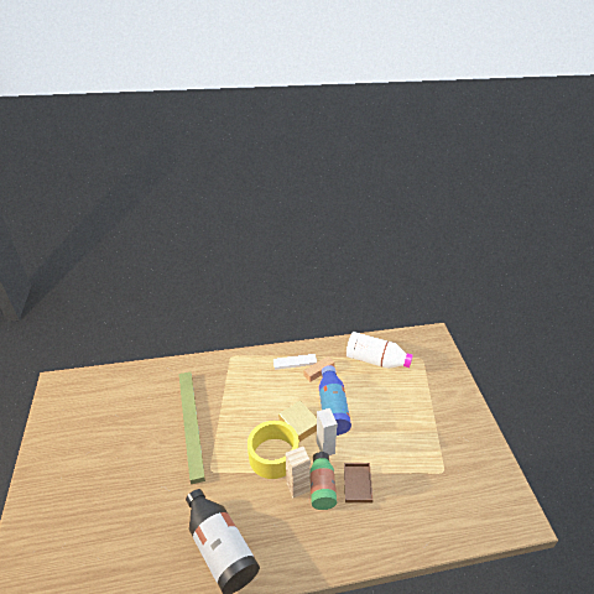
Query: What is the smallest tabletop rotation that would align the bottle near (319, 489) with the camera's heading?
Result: Approximately 1°
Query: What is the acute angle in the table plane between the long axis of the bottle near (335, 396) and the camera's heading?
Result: Approximately 4°
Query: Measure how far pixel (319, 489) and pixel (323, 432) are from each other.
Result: Approximately 4 inches
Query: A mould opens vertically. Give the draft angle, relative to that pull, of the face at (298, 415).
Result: Approximately 90°
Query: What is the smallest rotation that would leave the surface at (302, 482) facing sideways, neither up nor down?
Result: Approximately 0°
